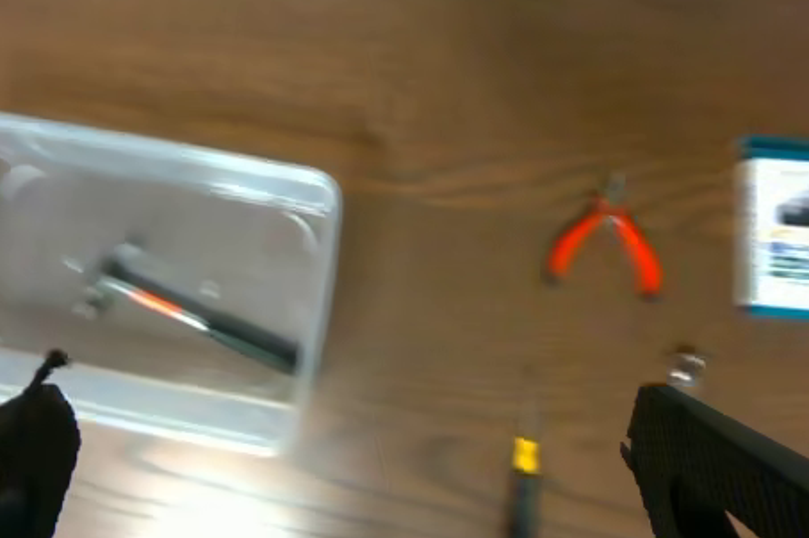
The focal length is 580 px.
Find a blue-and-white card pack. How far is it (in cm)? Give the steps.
Pixel: (802, 232)
Edge pixels: (801, 141), (801, 317)
Span in pixels = 317 - 141 = 176 px
True span ~ 14.2 cm
Depth = focal length * true span / span in pixels = 580 * 14.2 / 176 = 46.8 cm
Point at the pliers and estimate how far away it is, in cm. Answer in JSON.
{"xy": [638, 257], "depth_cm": 45.8}
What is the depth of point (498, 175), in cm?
47.7
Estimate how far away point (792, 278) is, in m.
0.43
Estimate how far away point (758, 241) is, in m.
0.44
